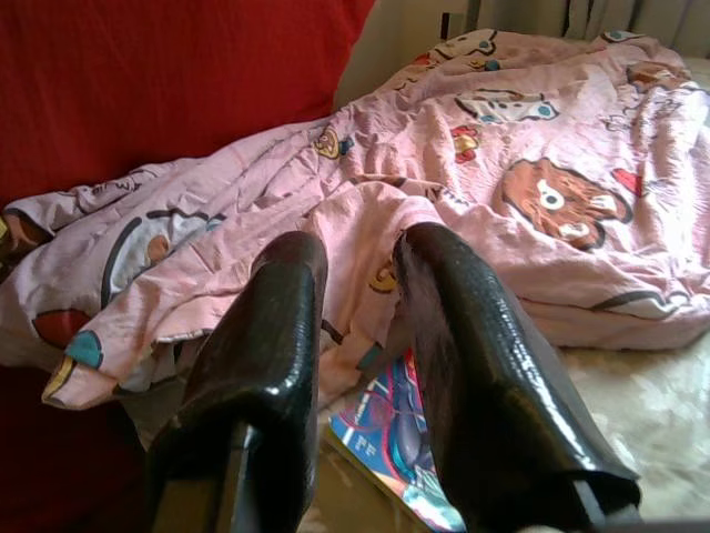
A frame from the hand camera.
**i need the depth for the book @ 387,433
(A) 24.2 cm
(B) 41.0 cm**
B

**Which object has the greater depth, pixel 245,181 or pixel 696,383?
(A) pixel 696,383
(B) pixel 245,181**
B

**What's the camera's distance to pixel 132,402?
(A) 49.4 cm
(B) 31.2 cm**
A

